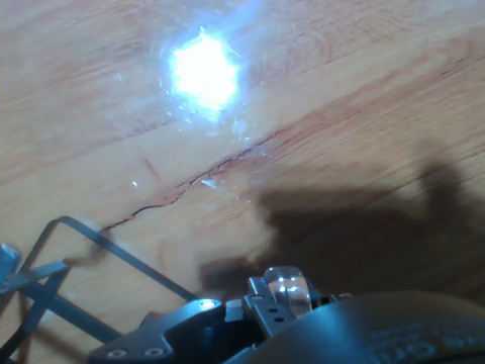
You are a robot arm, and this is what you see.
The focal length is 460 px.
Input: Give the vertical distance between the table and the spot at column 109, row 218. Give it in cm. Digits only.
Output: 0.0
